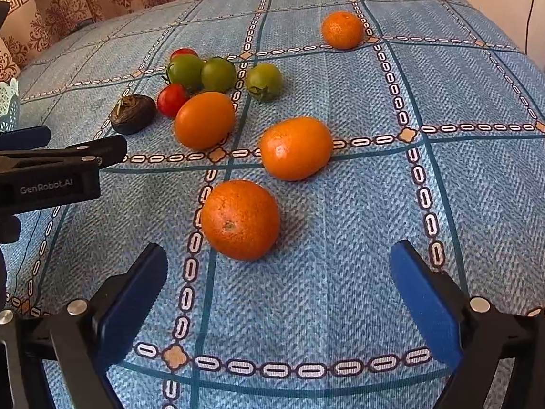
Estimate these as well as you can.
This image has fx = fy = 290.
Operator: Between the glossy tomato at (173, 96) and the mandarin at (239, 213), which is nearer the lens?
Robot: That would be the mandarin.
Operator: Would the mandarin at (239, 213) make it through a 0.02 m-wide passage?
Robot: no
